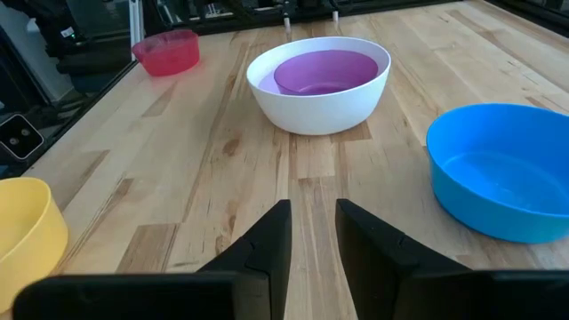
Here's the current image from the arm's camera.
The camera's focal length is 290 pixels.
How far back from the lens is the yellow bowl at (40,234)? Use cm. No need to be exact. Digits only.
21
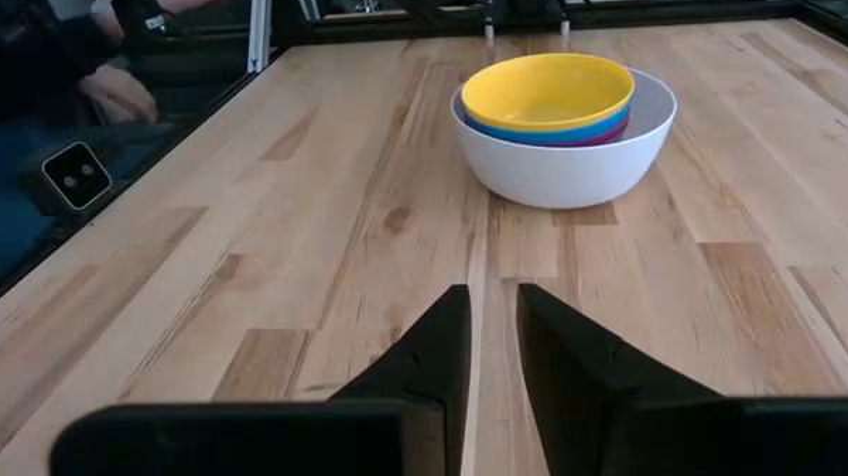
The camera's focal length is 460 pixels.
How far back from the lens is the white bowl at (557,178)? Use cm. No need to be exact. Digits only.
30
